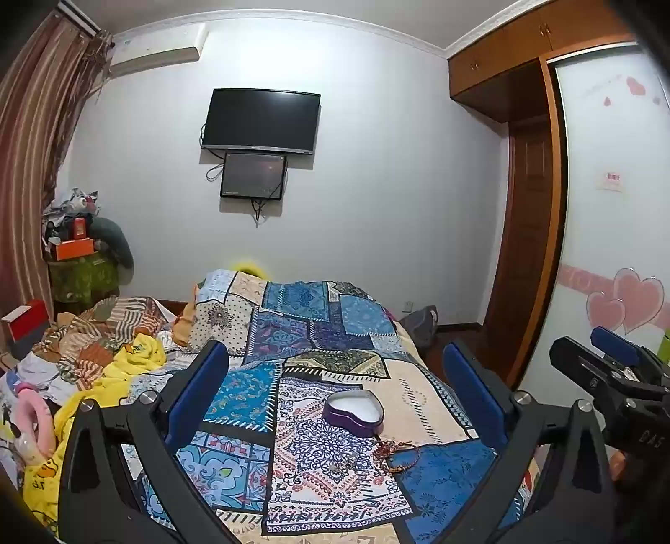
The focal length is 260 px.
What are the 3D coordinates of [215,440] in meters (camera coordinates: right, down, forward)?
(-0.171, 0.243, 0.278)

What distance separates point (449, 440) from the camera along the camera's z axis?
13.13 inches

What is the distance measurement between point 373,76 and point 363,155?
2.210 feet

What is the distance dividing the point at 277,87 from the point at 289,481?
1949 millimetres

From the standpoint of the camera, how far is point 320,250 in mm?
1752

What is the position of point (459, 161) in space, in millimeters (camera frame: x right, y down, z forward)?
(1015, -893, 1810)

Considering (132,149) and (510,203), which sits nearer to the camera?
(132,149)

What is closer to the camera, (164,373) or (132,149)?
(164,373)

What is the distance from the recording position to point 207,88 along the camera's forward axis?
1297 mm

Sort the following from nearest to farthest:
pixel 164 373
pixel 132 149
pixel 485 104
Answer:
pixel 164 373 → pixel 132 149 → pixel 485 104

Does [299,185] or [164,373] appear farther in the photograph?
[299,185]

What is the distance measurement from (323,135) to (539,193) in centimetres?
173.2

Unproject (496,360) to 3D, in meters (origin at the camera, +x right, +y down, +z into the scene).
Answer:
(1.296, 0.735, 1.689)

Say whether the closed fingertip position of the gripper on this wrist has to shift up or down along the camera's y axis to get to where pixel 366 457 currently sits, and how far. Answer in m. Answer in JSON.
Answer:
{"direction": "down", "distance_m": 0.238}

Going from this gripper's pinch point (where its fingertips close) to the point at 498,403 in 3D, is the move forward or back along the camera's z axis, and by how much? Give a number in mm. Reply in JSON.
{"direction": "back", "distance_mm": 69}

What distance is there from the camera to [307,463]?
0.275 m

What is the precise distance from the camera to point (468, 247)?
6.599 ft

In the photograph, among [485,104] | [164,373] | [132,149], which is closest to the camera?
[164,373]

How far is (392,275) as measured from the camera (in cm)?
191.5

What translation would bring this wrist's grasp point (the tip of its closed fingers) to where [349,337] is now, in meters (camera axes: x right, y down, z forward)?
(0.046, 0.200, 0.738)

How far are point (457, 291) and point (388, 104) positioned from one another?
1655 mm

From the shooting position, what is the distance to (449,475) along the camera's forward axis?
230mm

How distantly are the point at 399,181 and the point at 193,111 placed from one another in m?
1.566

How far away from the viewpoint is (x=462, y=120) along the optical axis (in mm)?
1732

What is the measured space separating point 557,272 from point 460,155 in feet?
4.264

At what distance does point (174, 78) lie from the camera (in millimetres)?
1203

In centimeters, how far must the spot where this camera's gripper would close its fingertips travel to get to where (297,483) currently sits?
27.1
